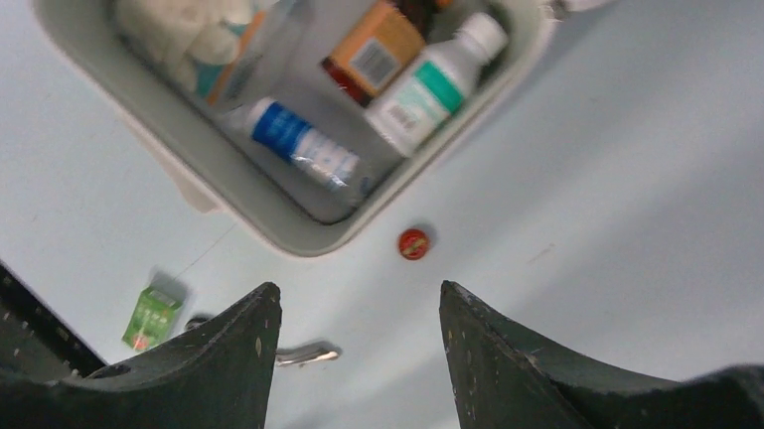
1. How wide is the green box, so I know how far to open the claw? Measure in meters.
0.036
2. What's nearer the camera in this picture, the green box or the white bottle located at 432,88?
white bottle
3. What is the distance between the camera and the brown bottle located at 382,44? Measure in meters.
0.274
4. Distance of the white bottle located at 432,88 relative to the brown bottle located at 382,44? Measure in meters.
0.043
